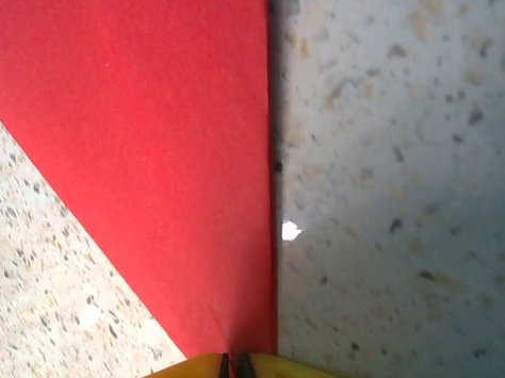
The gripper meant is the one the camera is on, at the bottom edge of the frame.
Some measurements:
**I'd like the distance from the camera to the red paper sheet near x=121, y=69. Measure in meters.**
approximately 0.081 m

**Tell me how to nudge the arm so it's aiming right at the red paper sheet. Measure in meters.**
left: 0.023 m, up: 0.063 m

